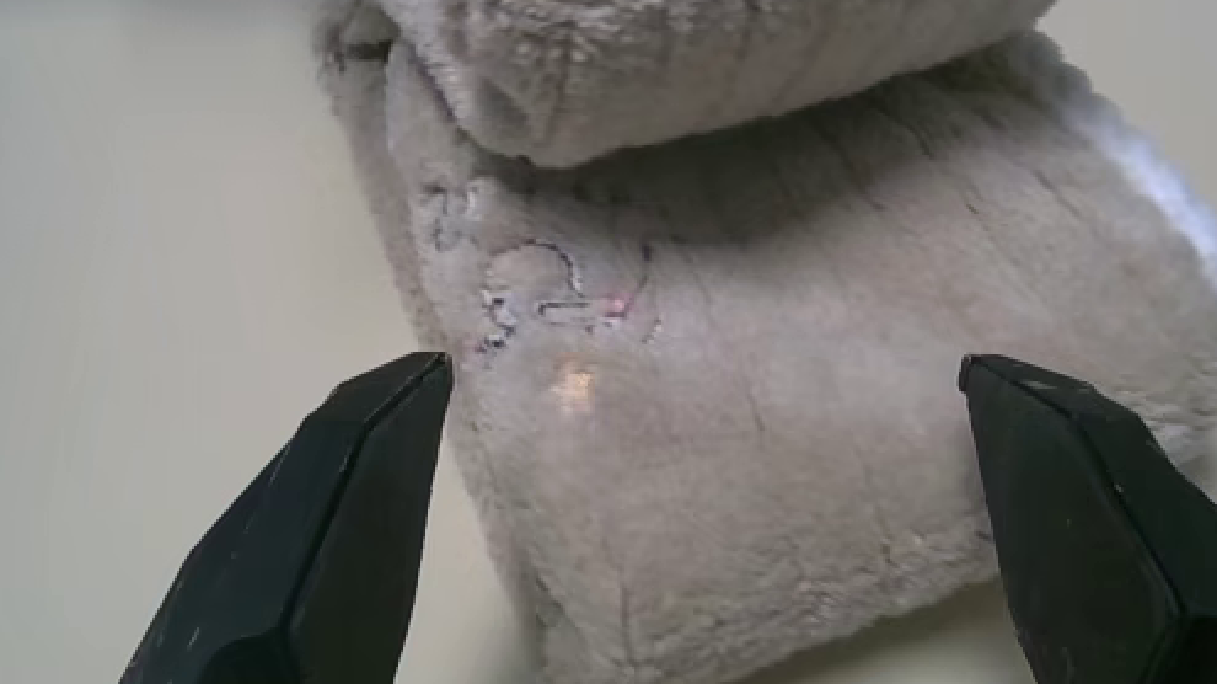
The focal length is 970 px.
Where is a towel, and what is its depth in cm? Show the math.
Location: (726, 163)
Edges: (415, 321), (1086, 88)
Size in the image = √((1086 - 415)² + (321 - 88)²) = 710 px
Real size ≈ 13.5 cm
Depth = focal length · real size / size in the image = 970 · 13.5 / 710 = 18.4 cm
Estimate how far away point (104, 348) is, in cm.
18.2
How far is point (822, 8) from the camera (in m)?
0.15
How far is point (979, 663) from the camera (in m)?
0.16
